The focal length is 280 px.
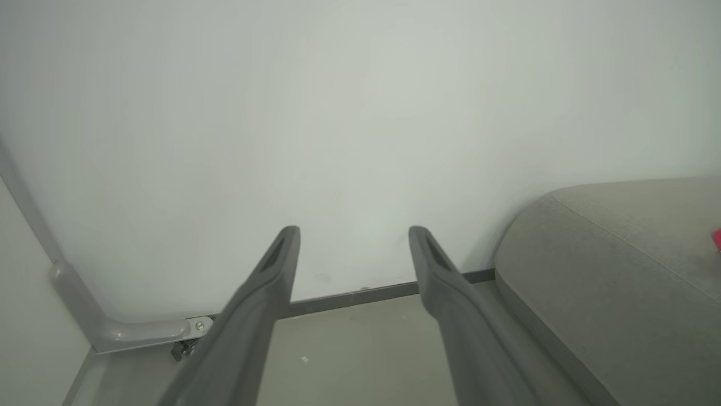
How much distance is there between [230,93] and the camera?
377mm

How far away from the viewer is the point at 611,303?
427 mm

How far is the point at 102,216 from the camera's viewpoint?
40.6 cm

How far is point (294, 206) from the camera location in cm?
49.5

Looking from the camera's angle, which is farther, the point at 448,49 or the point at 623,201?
the point at 623,201

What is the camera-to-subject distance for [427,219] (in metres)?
0.602

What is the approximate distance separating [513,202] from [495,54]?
34.7 centimetres

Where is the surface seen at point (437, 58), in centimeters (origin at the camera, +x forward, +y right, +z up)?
(42.9, 12.2, 21.5)

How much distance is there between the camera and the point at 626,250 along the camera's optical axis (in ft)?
1.387

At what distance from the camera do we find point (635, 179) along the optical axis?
2.376 feet

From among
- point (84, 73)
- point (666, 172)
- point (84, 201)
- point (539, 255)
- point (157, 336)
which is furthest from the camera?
point (666, 172)

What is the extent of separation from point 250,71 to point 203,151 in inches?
5.46

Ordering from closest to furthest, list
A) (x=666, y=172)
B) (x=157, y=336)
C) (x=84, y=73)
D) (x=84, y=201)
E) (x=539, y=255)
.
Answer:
(x=84, y=73), (x=84, y=201), (x=157, y=336), (x=539, y=255), (x=666, y=172)

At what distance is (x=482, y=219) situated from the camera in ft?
2.128

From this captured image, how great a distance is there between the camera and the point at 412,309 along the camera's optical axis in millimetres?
678

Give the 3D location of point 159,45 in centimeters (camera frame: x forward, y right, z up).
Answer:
(32.9, -24.9, 18.5)

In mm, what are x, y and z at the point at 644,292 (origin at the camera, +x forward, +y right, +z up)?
(388, 427, -146)

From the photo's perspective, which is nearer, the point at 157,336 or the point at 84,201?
the point at 84,201

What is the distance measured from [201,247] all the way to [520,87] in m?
0.642

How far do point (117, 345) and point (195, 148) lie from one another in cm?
38.3

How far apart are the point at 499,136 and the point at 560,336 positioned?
40.6 cm

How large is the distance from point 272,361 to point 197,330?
15.6 centimetres

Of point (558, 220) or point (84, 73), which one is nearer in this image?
point (84, 73)
